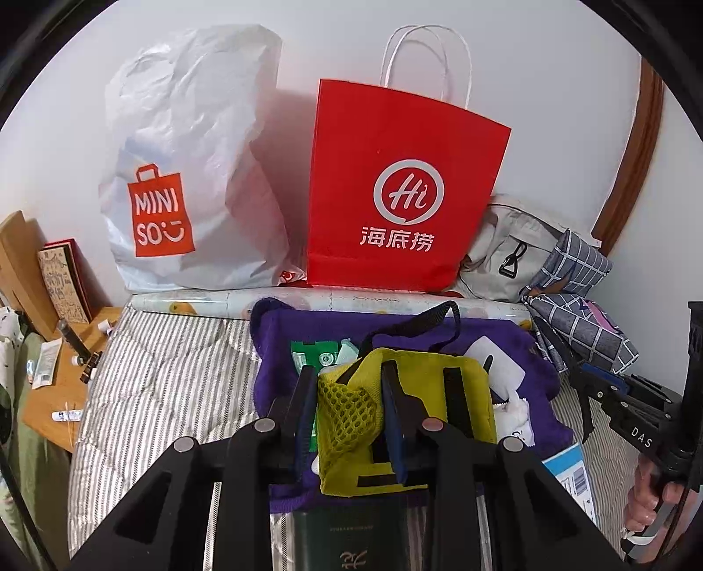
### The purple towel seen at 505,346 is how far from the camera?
32.2 centimetres.

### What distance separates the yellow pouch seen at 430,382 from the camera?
13.5 centimetres.

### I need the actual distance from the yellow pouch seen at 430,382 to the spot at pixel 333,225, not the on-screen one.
23.6 centimetres.

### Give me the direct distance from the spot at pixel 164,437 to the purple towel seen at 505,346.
42.6 centimetres.

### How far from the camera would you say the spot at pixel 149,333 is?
28.1 centimetres.

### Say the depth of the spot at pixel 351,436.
9.3 centimetres.

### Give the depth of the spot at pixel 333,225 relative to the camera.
31.8 centimetres.

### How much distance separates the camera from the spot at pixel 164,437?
20.5 centimetres.

